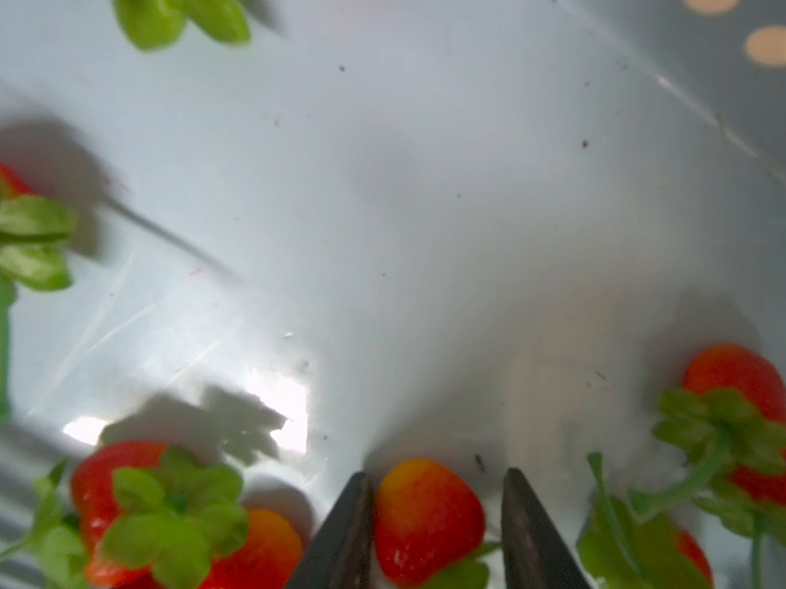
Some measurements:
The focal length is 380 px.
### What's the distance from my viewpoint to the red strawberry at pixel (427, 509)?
3.3in

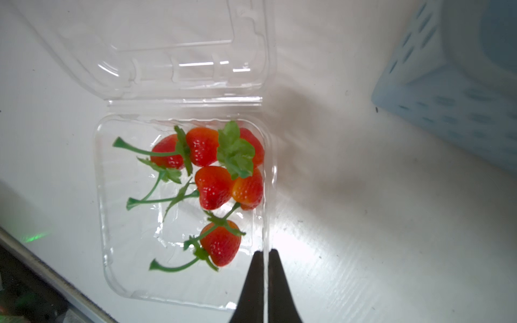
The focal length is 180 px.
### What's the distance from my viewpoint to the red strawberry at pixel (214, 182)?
4.6in

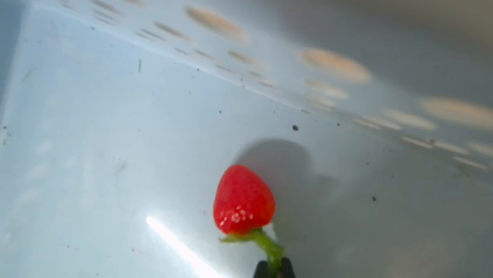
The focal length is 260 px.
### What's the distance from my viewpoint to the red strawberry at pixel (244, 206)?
3.4in

